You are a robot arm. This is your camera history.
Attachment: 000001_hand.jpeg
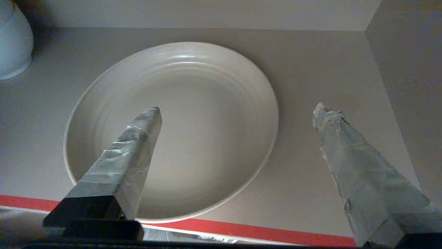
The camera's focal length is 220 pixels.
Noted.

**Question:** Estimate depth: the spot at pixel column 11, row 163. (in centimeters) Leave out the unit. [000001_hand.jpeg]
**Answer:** 22.9

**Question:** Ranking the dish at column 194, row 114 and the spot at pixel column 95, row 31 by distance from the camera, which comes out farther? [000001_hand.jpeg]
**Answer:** spot at pixel column 95, row 31

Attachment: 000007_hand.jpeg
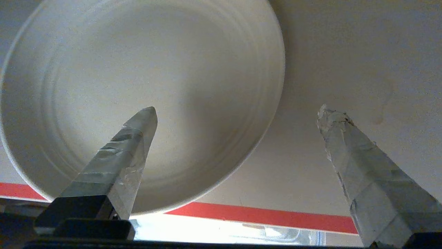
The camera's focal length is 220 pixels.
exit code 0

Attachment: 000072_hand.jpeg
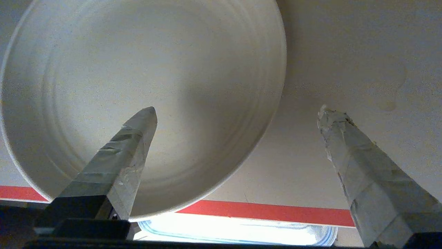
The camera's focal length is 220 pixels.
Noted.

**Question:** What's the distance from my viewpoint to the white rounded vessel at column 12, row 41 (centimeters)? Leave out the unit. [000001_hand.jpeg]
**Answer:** 26.9

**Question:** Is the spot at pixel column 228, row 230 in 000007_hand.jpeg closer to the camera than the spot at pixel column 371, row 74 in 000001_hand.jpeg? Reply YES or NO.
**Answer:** YES

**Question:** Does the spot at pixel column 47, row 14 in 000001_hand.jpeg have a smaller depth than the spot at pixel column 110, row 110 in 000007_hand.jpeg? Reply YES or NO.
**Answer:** NO

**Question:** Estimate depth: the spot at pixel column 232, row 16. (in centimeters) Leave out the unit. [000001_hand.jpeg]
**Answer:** 30.8

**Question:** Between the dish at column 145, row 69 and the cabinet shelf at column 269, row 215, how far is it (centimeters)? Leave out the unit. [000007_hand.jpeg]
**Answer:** 14.3

